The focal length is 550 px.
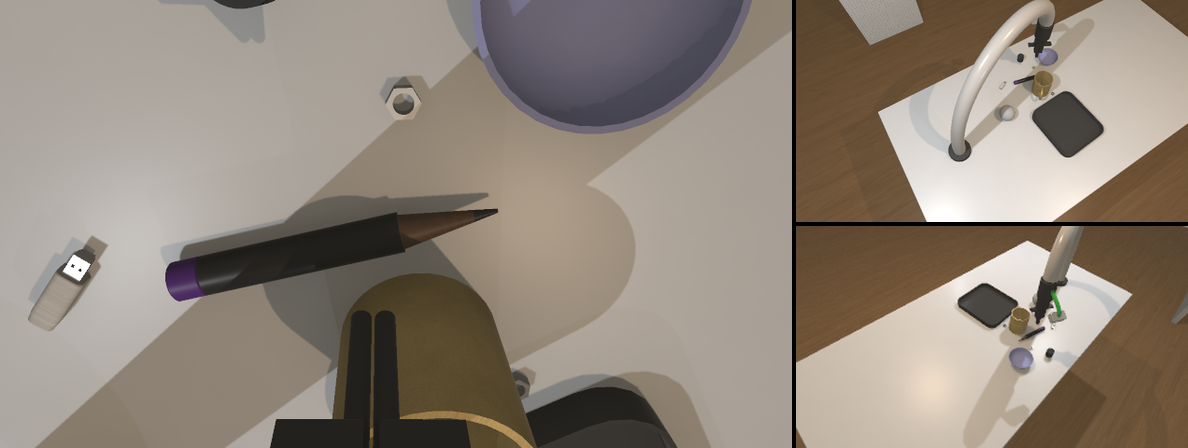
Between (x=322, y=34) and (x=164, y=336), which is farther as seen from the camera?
(x=164, y=336)

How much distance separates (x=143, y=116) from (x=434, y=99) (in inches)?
4.77

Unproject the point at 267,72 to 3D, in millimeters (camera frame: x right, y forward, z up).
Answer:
(-52, 223, 61)

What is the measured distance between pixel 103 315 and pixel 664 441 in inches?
11.94

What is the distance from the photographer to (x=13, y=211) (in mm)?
245

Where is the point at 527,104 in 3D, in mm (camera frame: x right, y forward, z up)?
(49, 207, 45)

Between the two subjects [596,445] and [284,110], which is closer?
[284,110]

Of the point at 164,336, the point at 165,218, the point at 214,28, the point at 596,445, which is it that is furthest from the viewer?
the point at 596,445

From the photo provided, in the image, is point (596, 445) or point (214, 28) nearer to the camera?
point (214, 28)

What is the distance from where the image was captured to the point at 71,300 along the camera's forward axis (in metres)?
0.251

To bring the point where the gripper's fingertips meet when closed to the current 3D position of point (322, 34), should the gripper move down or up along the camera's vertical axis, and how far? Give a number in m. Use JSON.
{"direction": "up", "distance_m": 0.101}

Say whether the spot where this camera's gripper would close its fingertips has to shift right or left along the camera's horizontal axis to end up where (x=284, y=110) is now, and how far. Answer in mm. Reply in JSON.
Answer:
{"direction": "left", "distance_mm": 41}

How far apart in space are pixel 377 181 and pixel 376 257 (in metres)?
0.033

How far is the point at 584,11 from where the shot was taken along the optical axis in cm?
21.3

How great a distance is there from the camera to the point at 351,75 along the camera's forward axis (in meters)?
0.225

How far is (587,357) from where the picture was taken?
287mm

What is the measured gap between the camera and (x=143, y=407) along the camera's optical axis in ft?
0.959

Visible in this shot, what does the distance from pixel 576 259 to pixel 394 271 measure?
3.43 inches

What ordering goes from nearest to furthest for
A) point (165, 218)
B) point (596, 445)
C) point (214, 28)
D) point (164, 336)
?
point (214, 28), point (165, 218), point (164, 336), point (596, 445)

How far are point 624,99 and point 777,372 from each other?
0.188 meters

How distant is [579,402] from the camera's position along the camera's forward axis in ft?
0.952

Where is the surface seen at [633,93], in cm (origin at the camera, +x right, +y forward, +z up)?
(9.4, 21.7, 5.1)

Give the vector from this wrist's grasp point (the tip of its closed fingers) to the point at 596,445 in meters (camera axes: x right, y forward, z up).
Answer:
(0.118, 0.180, -0.098)

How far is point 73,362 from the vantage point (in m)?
0.279

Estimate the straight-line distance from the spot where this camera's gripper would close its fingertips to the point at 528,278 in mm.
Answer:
154

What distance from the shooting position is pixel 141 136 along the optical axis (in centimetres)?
23.3

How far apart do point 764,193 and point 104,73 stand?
291mm
